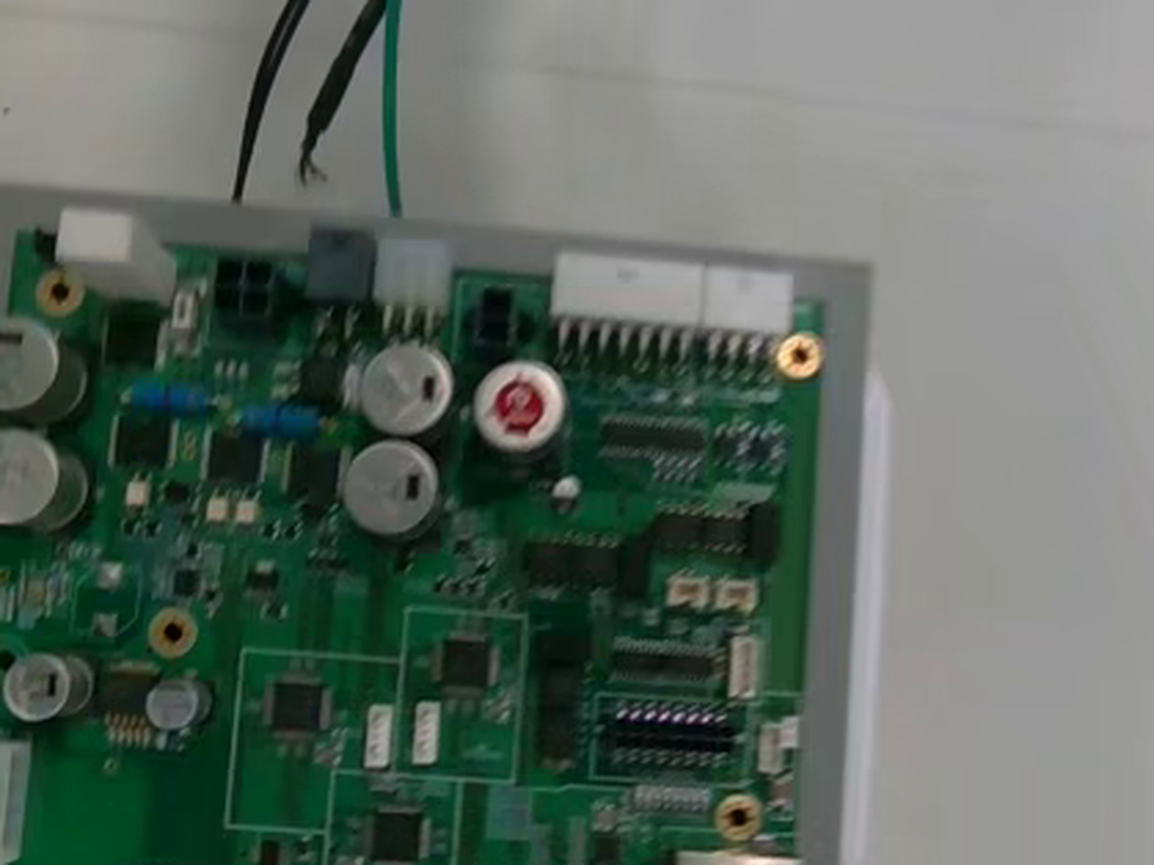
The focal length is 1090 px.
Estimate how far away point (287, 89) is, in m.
0.385
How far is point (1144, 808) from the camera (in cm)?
37.6
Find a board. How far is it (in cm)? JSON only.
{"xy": [604, 681], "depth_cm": 22.6}
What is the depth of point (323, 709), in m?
0.223
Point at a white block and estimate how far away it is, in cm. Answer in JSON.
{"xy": [103, 252], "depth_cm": 20.5}
